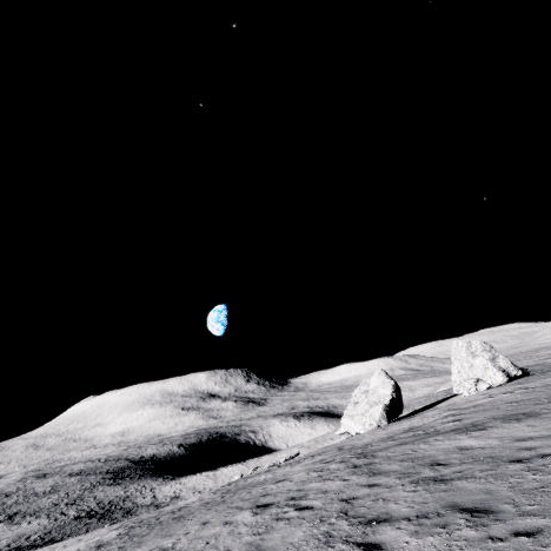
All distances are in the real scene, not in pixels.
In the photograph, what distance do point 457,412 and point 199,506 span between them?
1402cm

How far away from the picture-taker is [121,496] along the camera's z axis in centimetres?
6654

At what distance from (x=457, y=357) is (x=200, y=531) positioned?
35352 millimetres

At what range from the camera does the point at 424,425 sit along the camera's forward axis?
19.1 meters

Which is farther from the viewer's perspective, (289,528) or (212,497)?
(212,497)

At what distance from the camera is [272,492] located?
42.2 feet

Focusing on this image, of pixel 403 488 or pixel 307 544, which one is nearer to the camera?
pixel 307 544

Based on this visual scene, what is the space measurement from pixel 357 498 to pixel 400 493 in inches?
44.6

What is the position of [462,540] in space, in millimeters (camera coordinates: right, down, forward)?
(2712, 3883, 4878)

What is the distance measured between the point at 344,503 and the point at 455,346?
125 ft

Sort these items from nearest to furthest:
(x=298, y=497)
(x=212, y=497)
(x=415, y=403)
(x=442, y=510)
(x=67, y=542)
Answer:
1. (x=442, y=510)
2. (x=298, y=497)
3. (x=212, y=497)
4. (x=67, y=542)
5. (x=415, y=403)

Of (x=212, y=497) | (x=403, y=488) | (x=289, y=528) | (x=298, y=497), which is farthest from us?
(x=212, y=497)

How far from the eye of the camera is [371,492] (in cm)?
867

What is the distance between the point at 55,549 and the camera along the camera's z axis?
757 inches

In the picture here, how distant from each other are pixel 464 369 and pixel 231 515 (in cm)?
3363

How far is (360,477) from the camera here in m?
10.6

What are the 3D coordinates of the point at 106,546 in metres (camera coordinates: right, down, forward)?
(-5.85, 9.59, 12.73)

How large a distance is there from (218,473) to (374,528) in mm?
69654

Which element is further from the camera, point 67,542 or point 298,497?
point 67,542

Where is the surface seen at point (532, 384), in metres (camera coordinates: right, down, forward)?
(16.46, 7.11, 22.13)

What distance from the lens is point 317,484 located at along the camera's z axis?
11.5m

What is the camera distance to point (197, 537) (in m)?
9.37

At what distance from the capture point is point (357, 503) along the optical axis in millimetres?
8100
